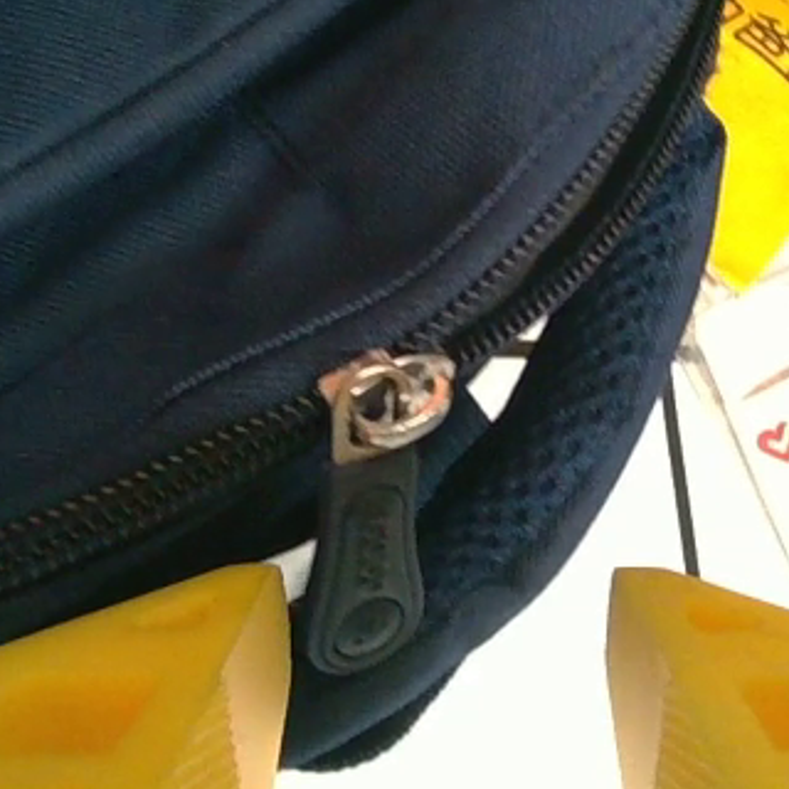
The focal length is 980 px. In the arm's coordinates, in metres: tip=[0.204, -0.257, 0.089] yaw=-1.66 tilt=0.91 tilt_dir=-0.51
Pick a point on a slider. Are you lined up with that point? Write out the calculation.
Slider: pixel (393, 398)
Going straight down, the gripper lands at: (416, 612)
Offset right in the image ≈ -0.008 m
Offset up in the image ≈ 0.019 m
Image right, in the arm's axes = (cos(yaw), sin(yaw)) = (cos(-1.66), sin(-1.66)) = (-0.089, -0.996)
Image up, in the arm's axes = (-sin(yaw), cos(yaw)) = (0.996, -0.089)
Move = offset right × image right + offset up × image up = -0.008 × (-0.089, -0.996) + 0.019 × (0.996, -0.089) = (0.020, 0.006) m
New position = tip + move = (0.204, -0.257) + (0.020, 0.006) = (0.224, -0.251) m
Distance to move = √(0.020² + 0.006²) = 0.021 m
Lined up (within 0.02 m)? 0.021 ≥ 0.02, so no
